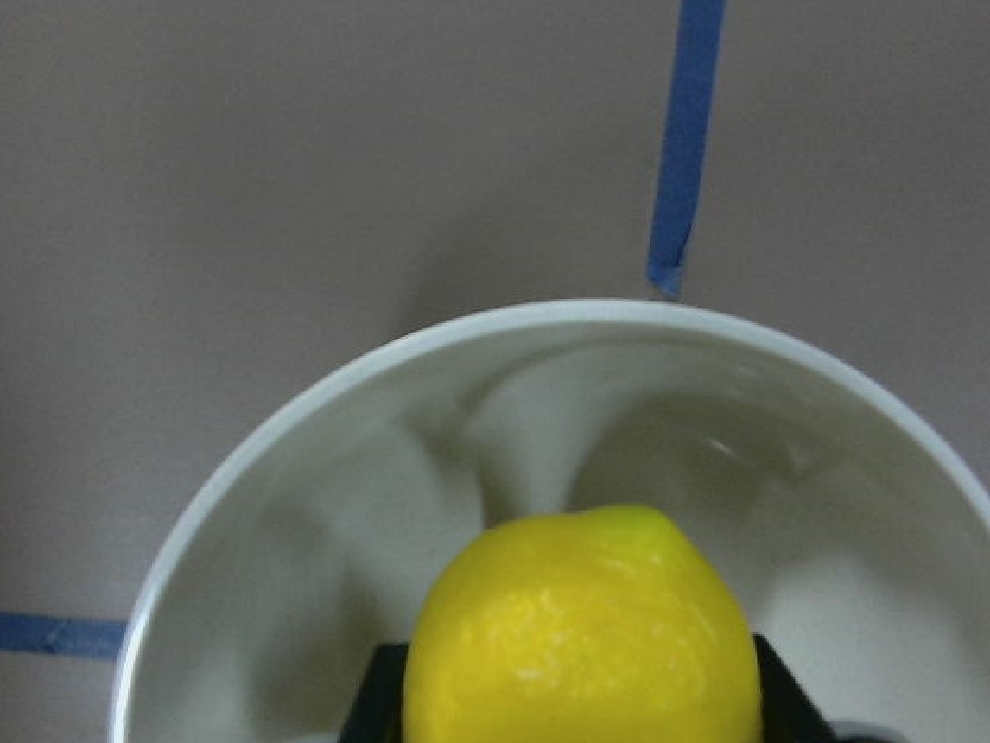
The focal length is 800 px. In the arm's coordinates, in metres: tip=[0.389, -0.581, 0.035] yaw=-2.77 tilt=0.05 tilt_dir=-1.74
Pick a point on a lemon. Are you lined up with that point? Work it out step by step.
Lemon: at (583, 669)
Where the gripper would land: (567, 678)
Gap right in the image ≈ 0.000 m
Gap up in the image ≈ 0.018 m
Image right, in the arm's axes = (cos(yaw), sin(yaw)) = (cos(-2.77), sin(-2.77)) = (-0.932, -0.363)
Image up, in the arm's axes = (-sin(yaw), cos(yaw)) = (0.363, -0.932)
Move = gap right * image right + gap up * image up = 0.000 * (-0.932, -0.363) + 0.018 * (0.363, -0.932) = (0.007, -0.017) m
Target = tip + move = (0.389, -0.581) + (0.007, -0.017) = (0.396, -0.598) m
Distance to move = sqrt(0.007^2 + (-0.017)^2) = 0.018 m
Lined up (within 0.02 m)? 0.018 < 0.02, so yes
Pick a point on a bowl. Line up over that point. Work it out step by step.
Bowl: at (863, 548)
Where the gripper would land: (567, 678)
Gap right in the image ≈ 0.073 m
Gap up in the image ≈ 0.017 m
Image right, in the arm's axes = (cos(yaw), sin(yaw)) = (cos(-2.77), sin(-2.77)) = (-0.932, -0.363)
Image up, in the arm's axes = (-sin(yaw), cos(yaw)) = (0.363, -0.932)
Move = gap right * image right + gap up * image up = 0.073 * (-0.932, -0.363) + 0.017 * (0.363, -0.932) = (-0.062, -0.042) m
Target = tip + move = (0.389, -0.581) + (-0.062, -0.042) = (0.327, -0.623) m
Distance to move = sqrt((-0.062)^2 + (-0.042)^2) = 0.075 m
Lined up before the move (within 0.02 m)? 0.075 >= 0.02, so no
